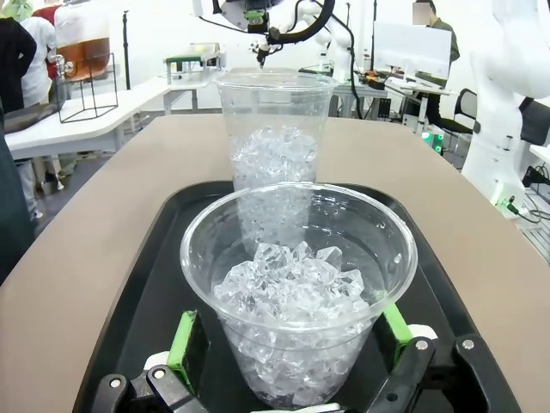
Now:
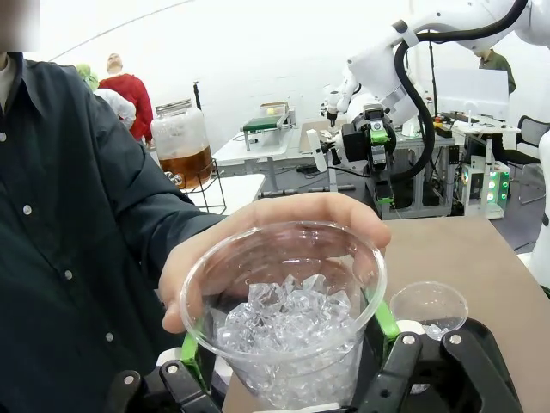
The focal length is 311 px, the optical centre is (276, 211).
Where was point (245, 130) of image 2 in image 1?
[168, 61]
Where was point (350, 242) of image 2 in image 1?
moved
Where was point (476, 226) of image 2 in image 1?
[392, 127]
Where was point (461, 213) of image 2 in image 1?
hidden
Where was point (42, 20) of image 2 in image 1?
out of view
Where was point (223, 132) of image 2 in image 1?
[153, 75]
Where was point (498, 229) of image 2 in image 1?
hidden
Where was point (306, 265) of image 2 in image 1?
moved
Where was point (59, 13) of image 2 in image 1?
out of view
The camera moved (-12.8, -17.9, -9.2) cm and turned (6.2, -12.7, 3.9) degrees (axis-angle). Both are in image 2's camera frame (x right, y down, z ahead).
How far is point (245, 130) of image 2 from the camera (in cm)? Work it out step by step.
In image 1: (168, 61)
Lens distortion: too large to triangulate
Depth by eye ≈ 213.7 cm
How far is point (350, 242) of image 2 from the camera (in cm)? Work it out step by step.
In image 1: it moved, so can't triangulate
Depth by eye ≈ 14.5 cm
